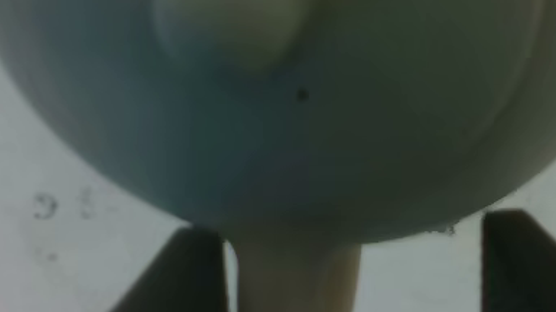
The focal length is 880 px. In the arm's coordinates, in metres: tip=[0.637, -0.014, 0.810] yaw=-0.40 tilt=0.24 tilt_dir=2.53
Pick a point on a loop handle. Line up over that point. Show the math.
Loop handle: at (295, 308)
Where the gripper would land: (330, 254)
Offset right in the picture ≈ -0.002 m
Offset up in the picture ≈ -0.001 m
Picture right, in the arm's axes = (cos(yaw), sin(yaw)) = (cos(-0.40), sin(-0.40)) = (0.921, -0.389)
Picture up, in the arm's axes = (-sin(yaw), cos(yaw)) = (0.389, 0.921)
Move = offset right × picture right + offset up × picture up = -0.002 × (0.921, -0.389) + (-0.001) × (0.389, 0.921) = (-0.002, 0.000) m
Goal = tip + move = (0.637, -0.014) + (-0.002, 0.000) = (0.635, -0.014) m
Length of the move = √((-0.002)² + 0.000²) = 0.002 m
Lined up before the move (within 0.02 m)? 0.002 < 0.02, so yes
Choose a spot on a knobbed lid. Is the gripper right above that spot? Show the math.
Knobbed lid: at (230, 0)
Where the gripper would land: (330, 254)
Offset right in the picture ≈ -0.006 m
Offset up in the picture ≈ 0.043 m
Picture right, in the arm's axes = (cos(yaw), sin(yaw)) = (cos(-0.40), sin(-0.40)) = (0.921, -0.389)
Picture up, in the arm's axes = (-sin(yaw), cos(yaw)) = (0.389, 0.921)
Move = offset right × picture right + offset up × picture up = -0.006 × (0.921, -0.389) + 0.043 × (0.389, 0.921) = (0.011, 0.042) m
Goal = tip + move = (0.637, -0.014) + (0.011, 0.042) = (0.648, 0.028) m
Length of the move = √(0.011² + 0.042²) = 0.043 m
Lined up (within 0.02 m)? 0.043 ≥ 0.02, so no
